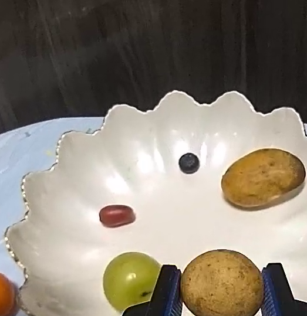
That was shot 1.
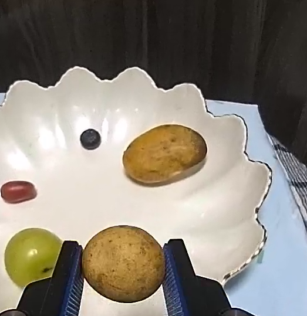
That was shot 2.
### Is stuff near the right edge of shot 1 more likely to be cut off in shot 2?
No.

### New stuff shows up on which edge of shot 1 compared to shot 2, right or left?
Left.

